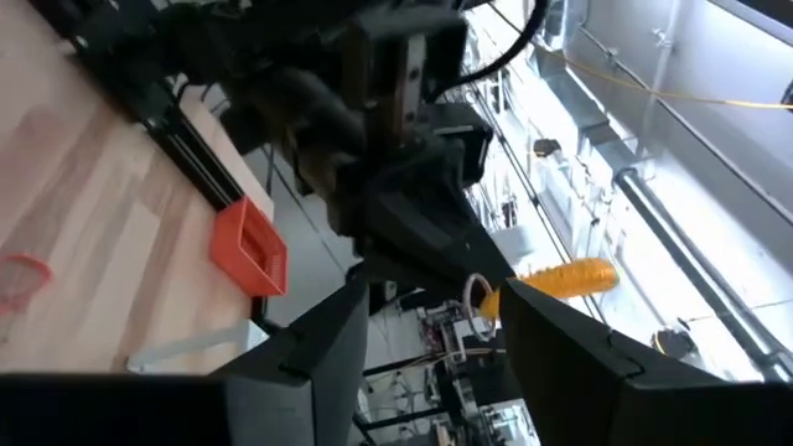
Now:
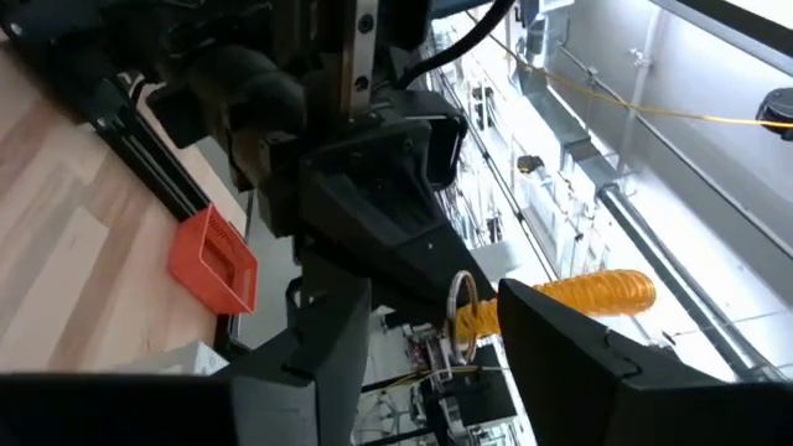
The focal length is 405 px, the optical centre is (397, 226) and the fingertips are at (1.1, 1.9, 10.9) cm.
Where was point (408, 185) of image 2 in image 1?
[444, 194]
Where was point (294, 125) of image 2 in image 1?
[355, 149]
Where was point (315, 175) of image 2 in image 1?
[378, 195]
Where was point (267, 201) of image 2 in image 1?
[335, 211]
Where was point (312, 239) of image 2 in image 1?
[371, 240]
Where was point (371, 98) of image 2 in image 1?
[415, 124]
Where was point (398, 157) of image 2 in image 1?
[439, 174]
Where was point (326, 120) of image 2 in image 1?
[381, 144]
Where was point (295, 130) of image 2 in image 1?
[355, 152]
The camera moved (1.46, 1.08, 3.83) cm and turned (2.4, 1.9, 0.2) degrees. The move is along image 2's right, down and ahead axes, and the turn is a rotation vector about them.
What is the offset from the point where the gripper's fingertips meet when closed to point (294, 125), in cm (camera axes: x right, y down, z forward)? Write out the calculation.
Same point in image 1: (355, 149)
Lens distortion: small
Without the rotation = (355, 149) rotated by (-2.4, -1.9, -0.2) degrees = (341, 166)
Parallax in x = 341 - 294 = 47 px
Pixels from centre = 341 - 397 = -56 px
Depth = (focal length · move right - pixels from centre · move ahead) / parallax = (405 · 1.46 - (-56) · 3.83) / 47 = (591.3 - (-214.48)) / 47 = 805.78 / 47 = 17.1 cm
Right of the camera = (x - centre x) · depth / focal length = (294 - 397) · 17.1 / 405 = -4.3 cm
Down from the camera = (y - centre y) · depth / focal length = (125 - 226) · 17.1 / 405 = -4.3 cm
Offset = (right, down, depth) - fingertips = (-4.3, -4.3, 17.1) - (1.1, 1.9, 10.9) = (-5.4, -6.2, 6.2) cm
Would the fingertips close on that exact spot? no
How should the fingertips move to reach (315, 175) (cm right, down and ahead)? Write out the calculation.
Same point in image 1: (378, 195)
Lens distortion: small
Without the rotation = (378, 195) rotated by (-2.4, -1.9, -0.2) degrees = (364, 212)
Parallax in x = 364 - 315 = 49 px
Pixels from centre = 364 - 397 = -33 px
Depth = (focal length · move right - pixels from centre · move ahead) / parallax = (405 · 1.46 - (-33) · 3.83) / 49 = (591.3 - (-126.39)) / 49 = 717.69 / 49 = 14.6 cm
Right of the camera = (x - centre x) · depth / focal length = (315 - 397) · 14.6 / 405 = -3.0 cm
Down from the camera = (y - centre y) · depth / focal length = (175 - 226) · 14.6 / 405 = -1.8 cm
Offset = (right, down, depth) - fingertips = (-3.0, -1.8, 14.6) - (1.1, 1.9, 10.9) = (-4.1, -3.7, 3.7) cm
Would the fingertips close on that exact spot? no
